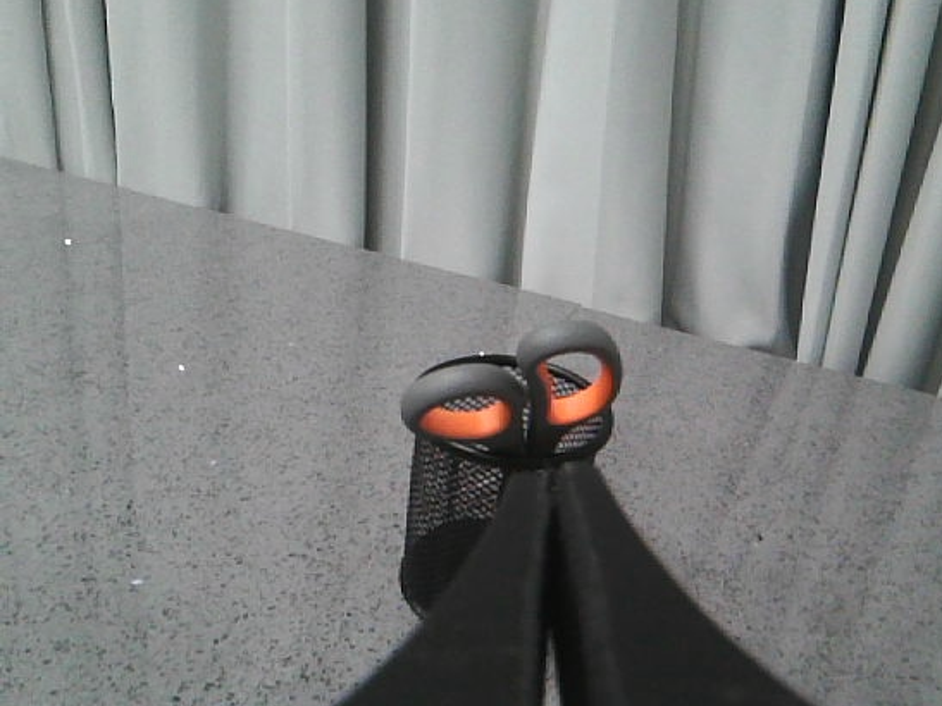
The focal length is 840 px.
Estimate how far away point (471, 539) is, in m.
0.344
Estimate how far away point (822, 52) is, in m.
0.647
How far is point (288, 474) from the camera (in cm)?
45.2
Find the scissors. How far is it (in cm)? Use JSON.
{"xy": [522, 414], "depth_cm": 32.1}
